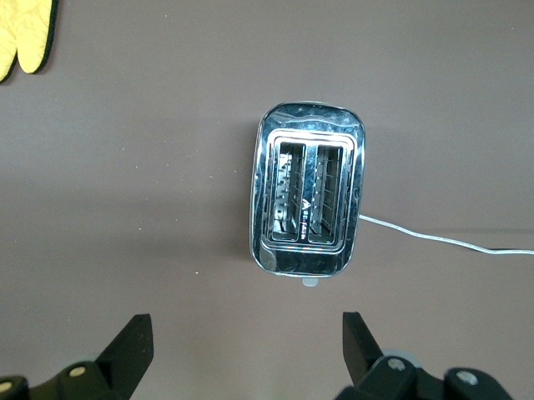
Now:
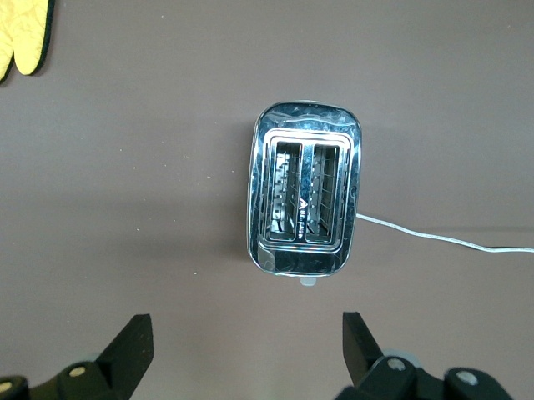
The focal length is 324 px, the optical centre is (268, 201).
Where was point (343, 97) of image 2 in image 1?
[346, 98]
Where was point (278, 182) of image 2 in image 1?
[280, 182]
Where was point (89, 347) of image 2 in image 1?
[89, 347]
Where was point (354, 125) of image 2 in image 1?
[357, 126]
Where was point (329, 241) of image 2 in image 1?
[331, 242]
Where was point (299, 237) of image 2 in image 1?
[302, 237]
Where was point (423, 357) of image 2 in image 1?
[423, 357]
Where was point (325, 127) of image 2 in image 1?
[329, 128]
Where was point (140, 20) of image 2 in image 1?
[144, 19]
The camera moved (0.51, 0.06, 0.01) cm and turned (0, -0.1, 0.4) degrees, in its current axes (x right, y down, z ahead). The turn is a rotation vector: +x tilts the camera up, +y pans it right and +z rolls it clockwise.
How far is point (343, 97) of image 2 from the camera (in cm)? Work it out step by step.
Match in image 1: (346, 98)
Lens distortion: small
With the camera's turn undone = (346, 98) rotated by (0, 0.1, -0.4) degrees = (346, 97)
Parallax in x = 346 - 343 = 3 px, too small to triangulate
Depth ≈ 60.9 cm
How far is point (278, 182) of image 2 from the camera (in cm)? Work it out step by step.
Match in image 1: (280, 182)
Lens distortion: small
With the camera's turn undone = (280, 182) rotated by (0, 0.1, -0.4) degrees = (280, 182)
Parallax in x = 280 - 278 = 2 px, too small to triangulate
Depth ≈ 53.4 cm
